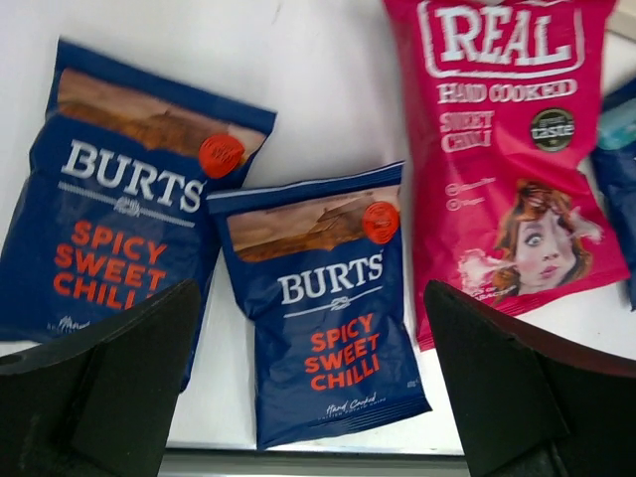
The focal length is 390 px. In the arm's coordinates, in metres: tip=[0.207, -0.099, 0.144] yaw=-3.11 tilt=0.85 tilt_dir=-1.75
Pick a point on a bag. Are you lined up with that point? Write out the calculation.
Bag: at (312, 248)
Spot straight below the gripper: (277, 265)
Offset right in the image ≈ 0.023 m
Offset up in the image ≈ 0.010 m
Image right, in the arm's axes = (cos(yaw), sin(yaw)) = (cos(-3.11), sin(-3.11)) = (-1.000, -0.032)
Image up, in the arm's axes = (-sin(yaw), cos(yaw)) = (0.032, -1.000)
Move = offset right · image right + offset up · image up = 0.023 · (-1.000, -0.032) + 0.010 · (0.032, -1.000) = (-0.023, -0.011) m
New position = tip + move = (0.207, -0.099) + (-0.023, -0.011) = (0.184, -0.110) m
Length of the move = √((-0.023)² + (-0.011)²) = 0.025 m
Lined up (within 0.02 m)? 0.025 ≥ 0.02, so no
